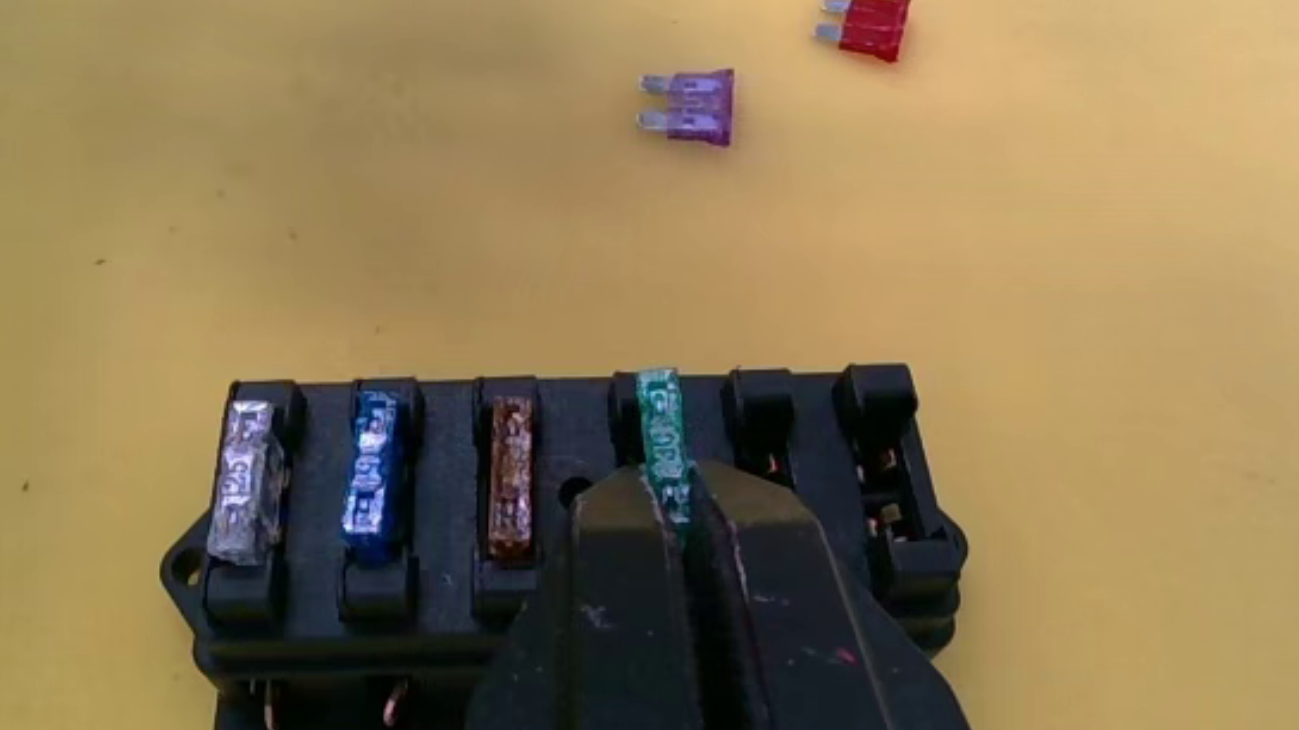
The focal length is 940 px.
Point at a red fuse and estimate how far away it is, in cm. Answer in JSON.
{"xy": [871, 29], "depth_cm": 19.6}
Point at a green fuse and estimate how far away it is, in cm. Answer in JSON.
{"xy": [661, 399], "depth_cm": 11.5}
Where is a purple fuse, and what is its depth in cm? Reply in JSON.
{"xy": [697, 113], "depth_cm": 18.2}
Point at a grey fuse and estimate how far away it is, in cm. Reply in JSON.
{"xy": [251, 464], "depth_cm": 11.0}
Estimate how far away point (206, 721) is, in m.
0.13
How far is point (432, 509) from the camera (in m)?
0.12
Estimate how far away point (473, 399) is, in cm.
12.4
